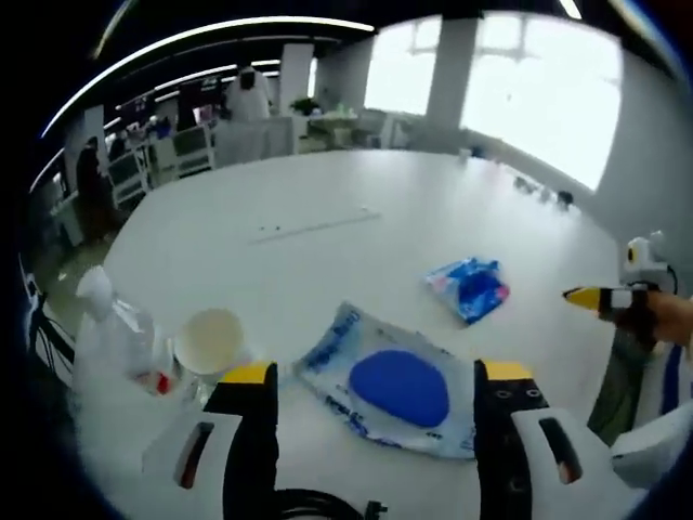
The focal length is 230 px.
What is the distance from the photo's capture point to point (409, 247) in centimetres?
42.0

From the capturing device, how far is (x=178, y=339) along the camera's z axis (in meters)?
0.143

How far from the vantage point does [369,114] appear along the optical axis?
2485mm

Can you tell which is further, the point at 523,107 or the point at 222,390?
the point at 523,107

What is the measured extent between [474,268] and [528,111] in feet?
7.558

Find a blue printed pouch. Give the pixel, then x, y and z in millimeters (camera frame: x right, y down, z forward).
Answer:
(468, 287), at (148, 31, 319)

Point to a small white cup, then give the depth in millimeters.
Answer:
(211, 339), 158 millimeters

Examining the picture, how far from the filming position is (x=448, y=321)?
30.0 cm

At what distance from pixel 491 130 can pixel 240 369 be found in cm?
271.4

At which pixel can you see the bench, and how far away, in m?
(358, 206), 0.526 m

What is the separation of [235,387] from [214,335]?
0.114 meters

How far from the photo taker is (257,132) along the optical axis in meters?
0.970

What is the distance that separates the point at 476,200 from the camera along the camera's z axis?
672 mm

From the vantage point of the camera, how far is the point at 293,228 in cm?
42.9

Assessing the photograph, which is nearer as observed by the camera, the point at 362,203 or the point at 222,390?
the point at 222,390

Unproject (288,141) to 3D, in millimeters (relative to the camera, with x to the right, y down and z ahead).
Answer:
(-439, -684, 1066)

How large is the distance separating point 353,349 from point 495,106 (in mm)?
2677

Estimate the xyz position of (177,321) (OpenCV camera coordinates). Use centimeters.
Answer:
(-27.2, 7.7, 23.4)

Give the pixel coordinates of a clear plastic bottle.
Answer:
[114, 329]

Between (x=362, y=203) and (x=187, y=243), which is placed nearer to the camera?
(x=187, y=243)

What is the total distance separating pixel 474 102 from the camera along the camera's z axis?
6.179 feet
